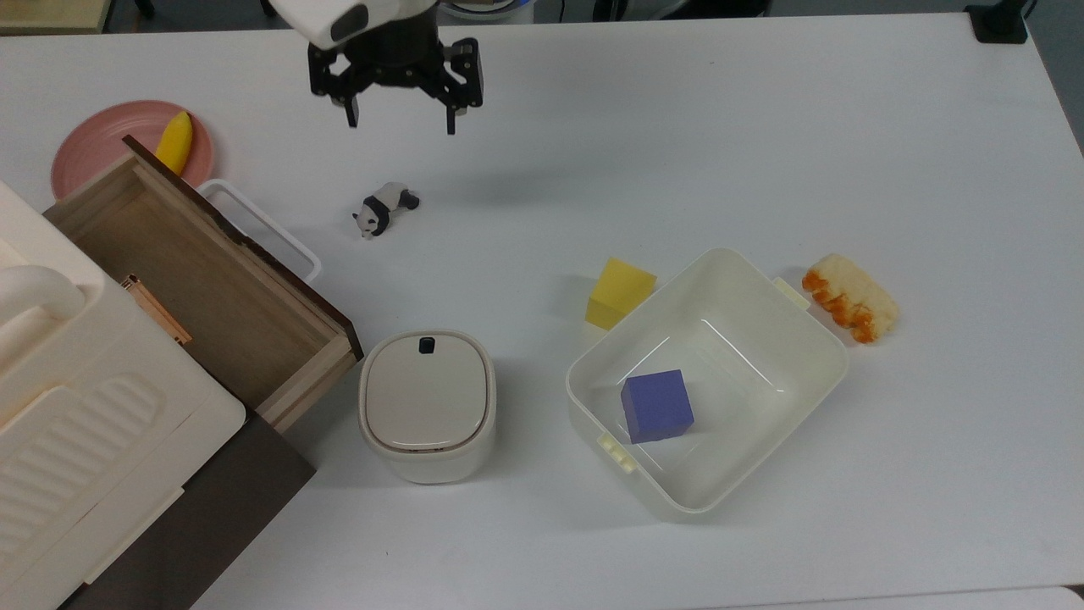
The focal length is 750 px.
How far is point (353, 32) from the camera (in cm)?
54.0
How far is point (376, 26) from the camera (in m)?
0.570
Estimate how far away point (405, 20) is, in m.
0.573
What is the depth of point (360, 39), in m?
0.587
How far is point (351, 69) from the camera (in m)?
0.666
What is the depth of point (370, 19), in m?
0.541
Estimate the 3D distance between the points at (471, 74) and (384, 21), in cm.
10.1
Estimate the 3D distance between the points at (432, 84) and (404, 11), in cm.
10.8
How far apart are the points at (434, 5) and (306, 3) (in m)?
0.112
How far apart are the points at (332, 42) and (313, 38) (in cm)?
1.5
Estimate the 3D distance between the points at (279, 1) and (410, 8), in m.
0.090
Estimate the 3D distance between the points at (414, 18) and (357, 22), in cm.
5.5
